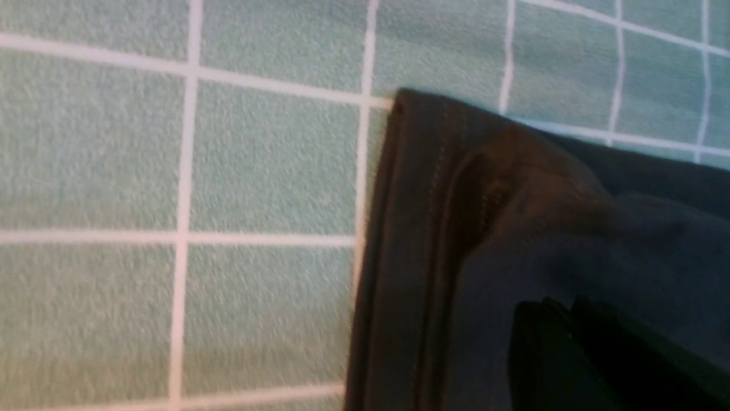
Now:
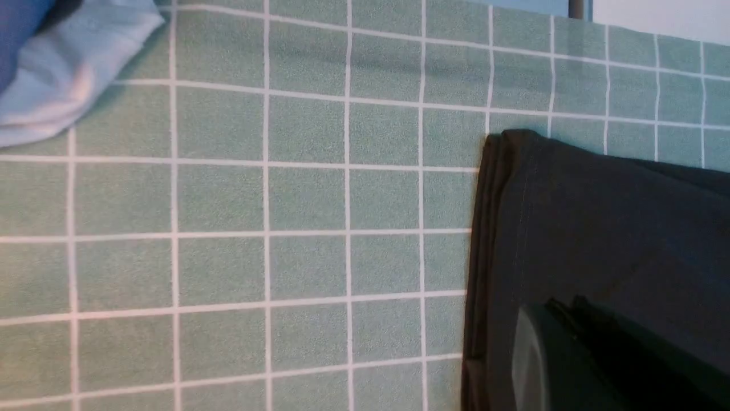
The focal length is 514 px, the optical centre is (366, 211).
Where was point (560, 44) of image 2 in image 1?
[720, 34]
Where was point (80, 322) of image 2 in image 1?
out of view
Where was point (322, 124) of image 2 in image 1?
[313, 154]
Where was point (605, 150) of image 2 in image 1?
out of view
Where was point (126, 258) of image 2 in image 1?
out of view
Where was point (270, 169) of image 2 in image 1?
[190, 253]
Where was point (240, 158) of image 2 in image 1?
[118, 230]
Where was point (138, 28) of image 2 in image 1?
out of view
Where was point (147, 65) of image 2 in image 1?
out of view
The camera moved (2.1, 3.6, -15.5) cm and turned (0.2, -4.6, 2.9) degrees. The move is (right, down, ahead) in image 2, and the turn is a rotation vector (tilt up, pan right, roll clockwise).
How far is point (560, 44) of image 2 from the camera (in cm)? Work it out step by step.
Match in image 1: (720, 34)
Lens distortion: small
With the camera's turn undone = (720, 34) rotated by (-0.2, 4.6, -2.9) degrees = (774, 5)
Parallax in x = 774 - 560 = 214 px
Pixels from centre = 774 - 366 = 408 px
Depth = (focal length * move right - pixels from centre * move ahead) / parallax = (514 * 2.1 - 408 * (-15.5)) / 214 = (1079.4 - (-6324)) / 214 = 7403.4 / 214 = 34.6 cm
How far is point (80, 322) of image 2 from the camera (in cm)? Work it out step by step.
Match in image 1: out of view, so can't triangulate
Depth: about 25.2 cm
